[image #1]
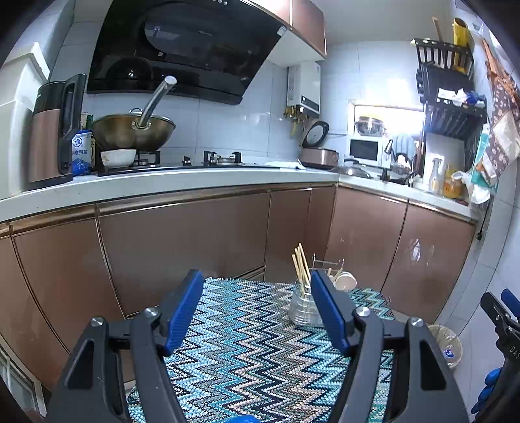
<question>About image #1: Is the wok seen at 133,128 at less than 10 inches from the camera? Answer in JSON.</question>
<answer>{"value": false}</answer>
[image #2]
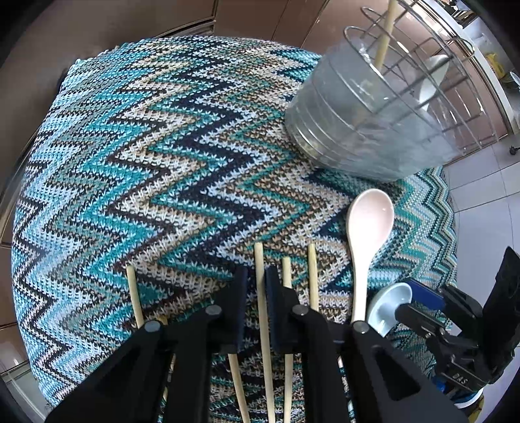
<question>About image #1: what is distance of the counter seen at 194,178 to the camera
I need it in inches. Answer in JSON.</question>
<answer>{"value_in": 19.4}</answer>
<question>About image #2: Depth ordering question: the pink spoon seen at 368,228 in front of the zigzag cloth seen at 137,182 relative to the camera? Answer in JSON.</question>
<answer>{"value": false}</answer>
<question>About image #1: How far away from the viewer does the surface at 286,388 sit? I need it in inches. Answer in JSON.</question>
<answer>{"value_in": 10.8}</answer>
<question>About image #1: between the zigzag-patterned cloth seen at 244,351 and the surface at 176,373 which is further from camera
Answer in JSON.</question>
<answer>{"value": "zigzag-patterned cloth seen at 244,351"}</answer>
